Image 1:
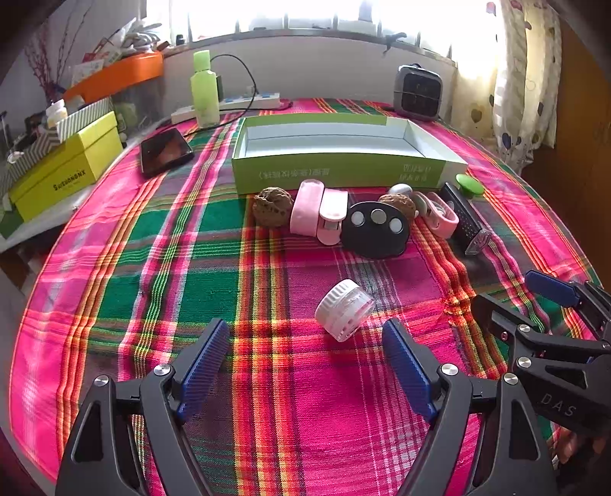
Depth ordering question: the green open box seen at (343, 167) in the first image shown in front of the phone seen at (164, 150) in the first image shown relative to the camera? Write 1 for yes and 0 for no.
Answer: 1
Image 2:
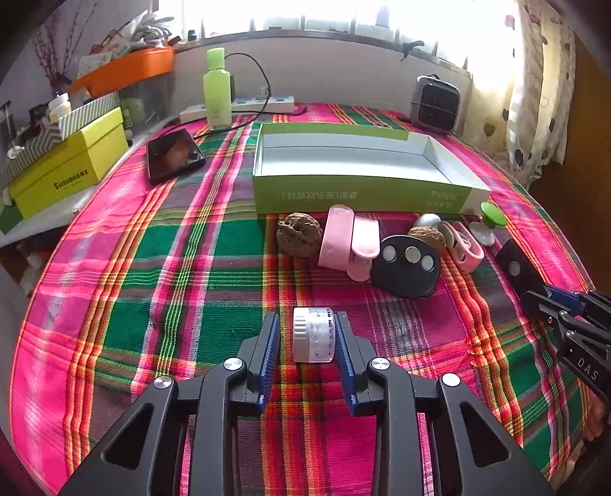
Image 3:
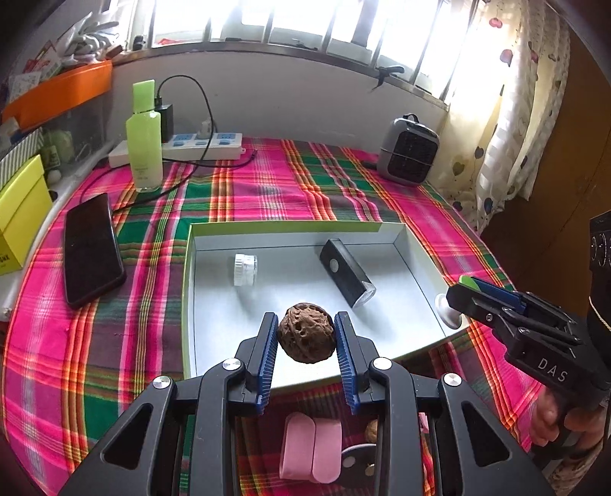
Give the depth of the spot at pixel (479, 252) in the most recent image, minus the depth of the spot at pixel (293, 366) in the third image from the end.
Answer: 24.1 cm
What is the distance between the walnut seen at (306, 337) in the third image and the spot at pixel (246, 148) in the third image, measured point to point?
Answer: roughly 40.7 cm
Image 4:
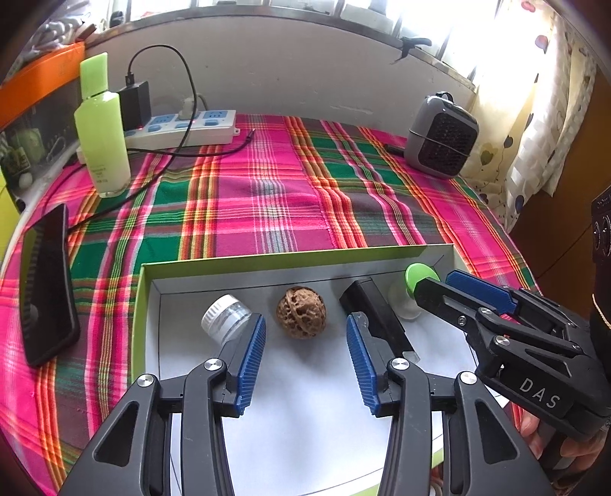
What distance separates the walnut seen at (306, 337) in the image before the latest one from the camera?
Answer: roughly 10.5 cm
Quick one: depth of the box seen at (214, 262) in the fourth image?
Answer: roughly 12.9 cm
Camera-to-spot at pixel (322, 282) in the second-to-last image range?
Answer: roughly 22.5 cm
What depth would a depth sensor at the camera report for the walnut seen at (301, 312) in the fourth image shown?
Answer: roughly 13.0 cm
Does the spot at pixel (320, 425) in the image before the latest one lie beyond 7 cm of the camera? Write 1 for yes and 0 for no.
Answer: 1
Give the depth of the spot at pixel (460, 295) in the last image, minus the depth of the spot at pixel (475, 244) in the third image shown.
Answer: -25.6 cm
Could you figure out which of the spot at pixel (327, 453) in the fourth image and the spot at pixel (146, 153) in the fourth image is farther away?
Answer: the spot at pixel (146, 153) in the fourth image
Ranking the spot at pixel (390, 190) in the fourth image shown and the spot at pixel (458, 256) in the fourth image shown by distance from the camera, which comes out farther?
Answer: the spot at pixel (390, 190) in the fourth image shown
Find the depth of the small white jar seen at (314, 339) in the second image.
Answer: roughly 9.8 cm
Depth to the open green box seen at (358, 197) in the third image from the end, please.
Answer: roughly 18.3 cm
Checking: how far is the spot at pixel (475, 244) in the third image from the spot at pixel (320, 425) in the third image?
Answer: roughly 41.7 cm
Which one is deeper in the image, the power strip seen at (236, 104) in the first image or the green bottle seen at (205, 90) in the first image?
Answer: the power strip
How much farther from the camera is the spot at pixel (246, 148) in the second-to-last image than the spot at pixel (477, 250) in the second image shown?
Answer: 25.0 cm
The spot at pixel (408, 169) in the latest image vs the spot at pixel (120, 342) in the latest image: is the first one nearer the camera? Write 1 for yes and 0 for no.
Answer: 0
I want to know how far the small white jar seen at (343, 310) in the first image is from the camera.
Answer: roughly 10.2 cm
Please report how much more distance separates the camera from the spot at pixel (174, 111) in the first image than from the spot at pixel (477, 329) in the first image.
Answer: roughly 41.5 cm
